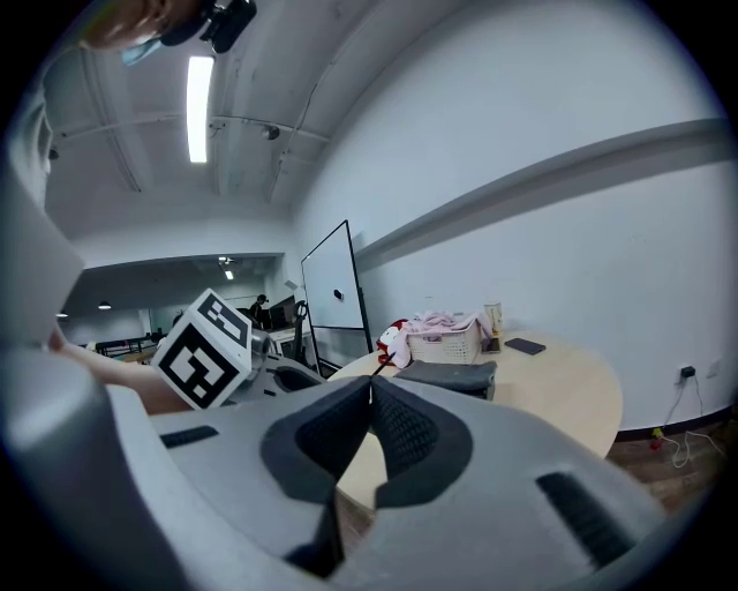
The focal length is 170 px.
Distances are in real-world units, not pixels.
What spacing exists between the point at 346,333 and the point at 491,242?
5.747 feet

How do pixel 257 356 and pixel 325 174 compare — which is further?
pixel 325 174

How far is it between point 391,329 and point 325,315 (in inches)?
45.18

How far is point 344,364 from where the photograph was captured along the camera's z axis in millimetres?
2237

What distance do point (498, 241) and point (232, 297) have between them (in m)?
5.87

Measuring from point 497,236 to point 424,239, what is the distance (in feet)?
1.52

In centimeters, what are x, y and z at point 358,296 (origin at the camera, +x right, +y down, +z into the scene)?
(-9.6, 2.4, 131.9)

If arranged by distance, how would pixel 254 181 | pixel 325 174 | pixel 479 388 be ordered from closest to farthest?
1. pixel 479 388
2. pixel 325 174
3. pixel 254 181

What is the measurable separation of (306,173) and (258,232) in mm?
1258

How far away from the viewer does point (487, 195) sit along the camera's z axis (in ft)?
2.42

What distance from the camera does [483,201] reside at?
776mm

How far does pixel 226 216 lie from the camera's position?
2.26 metres

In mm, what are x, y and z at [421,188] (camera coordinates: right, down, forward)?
(304, -624, 931)

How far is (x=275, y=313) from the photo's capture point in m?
3.87

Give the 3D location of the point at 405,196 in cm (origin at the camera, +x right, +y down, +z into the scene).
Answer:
(22.4, -62.0, 102.9)

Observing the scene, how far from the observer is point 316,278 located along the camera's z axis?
1.91 m

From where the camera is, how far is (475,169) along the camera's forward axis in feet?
2.19

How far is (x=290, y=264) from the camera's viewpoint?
286.8 centimetres

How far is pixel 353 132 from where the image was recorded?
1.33 metres

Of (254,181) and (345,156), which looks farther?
(254,181)

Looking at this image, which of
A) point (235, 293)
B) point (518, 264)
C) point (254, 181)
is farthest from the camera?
point (235, 293)

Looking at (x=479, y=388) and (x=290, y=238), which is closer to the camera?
(x=479, y=388)

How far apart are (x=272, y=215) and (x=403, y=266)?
9.154ft
